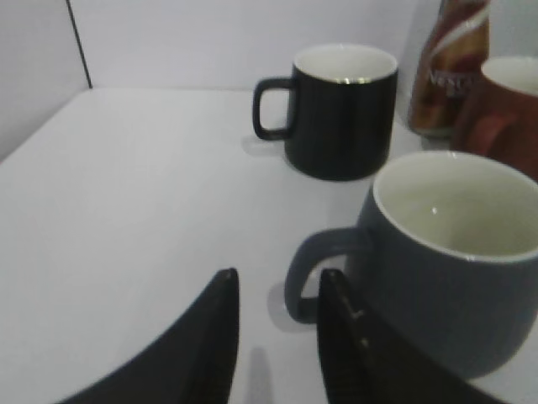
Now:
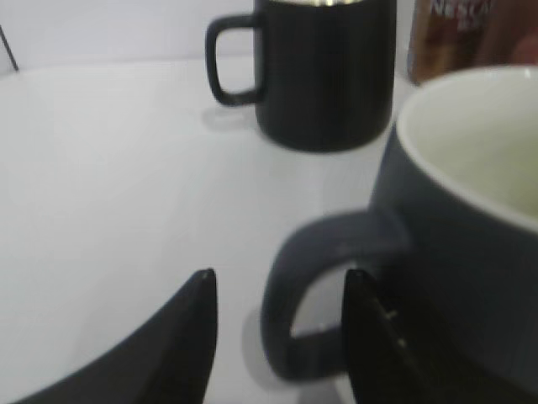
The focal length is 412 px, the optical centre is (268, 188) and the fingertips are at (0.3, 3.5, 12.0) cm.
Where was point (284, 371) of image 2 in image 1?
[297, 318]
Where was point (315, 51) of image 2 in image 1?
[334, 111]
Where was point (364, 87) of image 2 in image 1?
[367, 138]
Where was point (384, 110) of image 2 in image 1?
[382, 155]
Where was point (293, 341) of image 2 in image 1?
[303, 299]
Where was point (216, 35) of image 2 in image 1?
[262, 91]
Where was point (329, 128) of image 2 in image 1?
[340, 164]
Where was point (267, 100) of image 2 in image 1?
[294, 138]
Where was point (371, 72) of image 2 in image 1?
[372, 128]
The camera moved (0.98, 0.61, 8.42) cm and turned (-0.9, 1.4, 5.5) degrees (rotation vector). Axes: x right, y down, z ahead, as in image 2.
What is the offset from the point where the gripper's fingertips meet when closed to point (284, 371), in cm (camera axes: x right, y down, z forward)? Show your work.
In image 1: (297, 318)
Lens distortion: small
Without the rotation = (297, 318) rotated by (0.9, -1.4, -5.5) degrees = (299, 308)
Shift in y = 308 - 371 = -63 px
Pixels from centre = 308 - 188 = 120 px
Depth = (focal length * move down - pixels from centre * move ahead) / shift = (412 * 0.61 - 120 * 8.42) / (-63) = (251.32 - 1010.4) / (-63) = -759.08 / (-63) = 12.0 cm
Right of the camera = (x - centre x) * depth / focal length = (284 - 268) * 12.0 / 412 = 0.5 cm
Down from the camera = (y - centre y) * depth / focal length = (371 - 188) * 12.0 / 412 = 5.3 cm
From the fingertips = (right, down, depth) - fingertips = (0.5, 5.3, 12.0) - (0.3, 3.5, 12.0) = (0.2, 1.8, 0.0) cm
Between the fingers? maybe
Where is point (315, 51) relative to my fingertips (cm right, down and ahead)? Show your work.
In image 1: (334, 111)
Lens distortion: small
Without the rotation = (334, 111) rotated by (0.9, -1.4, -5.5) degrees = (316, 99)
Shift in y = 99 - 51 = 48 px
Pixels from centre = 99 - 188 = -89 px
Depth = (focal length * move down - pixels from centre * move ahead) / shift = (412 * 0.61 - (-89) * 8.42) / 48 = (251.32 - (-749.38)) / 48 = 1000.7 / 48 = 20.8 cm
Right of the camera = (x - centre x) * depth / focal length = (315 - 268) * 20.8 / 412 = 2.4 cm
Down from the camera = (y - centre y) * depth / focal length = (51 - 188) * 20.8 / 412 = -6.9 cm
From the fingertips = (right, down, depth) - fingertips = (2.4, -6.9, 20.8) - (0.3, 3.5, 12.0) = (2.1, -10.4, 8.8) cm
Between the fingers? no
